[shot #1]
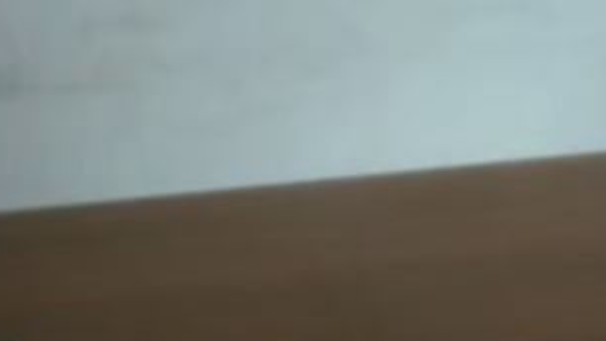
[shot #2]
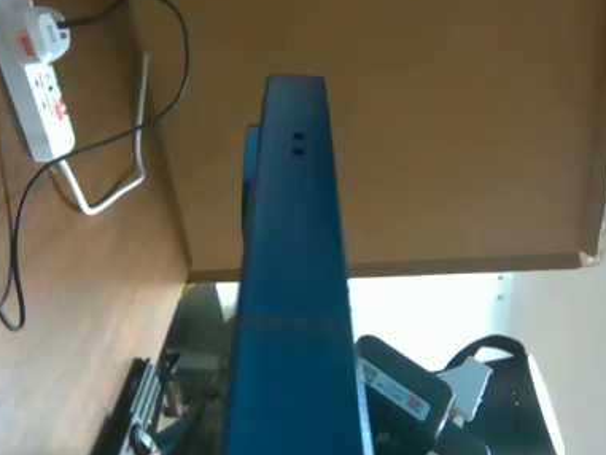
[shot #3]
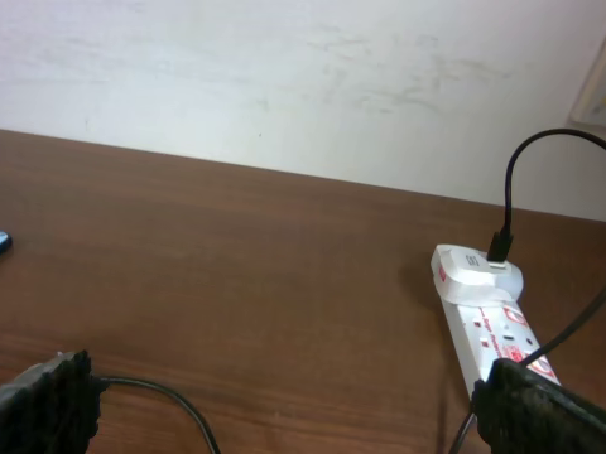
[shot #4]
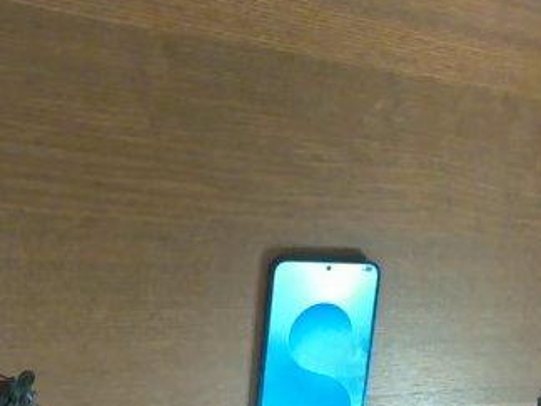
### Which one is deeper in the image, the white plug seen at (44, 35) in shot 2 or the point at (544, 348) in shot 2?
point at (544, 348) in shot 2

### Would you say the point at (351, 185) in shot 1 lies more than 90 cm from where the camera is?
No

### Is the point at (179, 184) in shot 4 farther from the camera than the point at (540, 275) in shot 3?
No

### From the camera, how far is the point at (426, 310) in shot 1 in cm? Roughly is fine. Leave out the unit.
47

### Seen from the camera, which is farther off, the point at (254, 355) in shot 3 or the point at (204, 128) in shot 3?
point at (204, 128) in shot 3

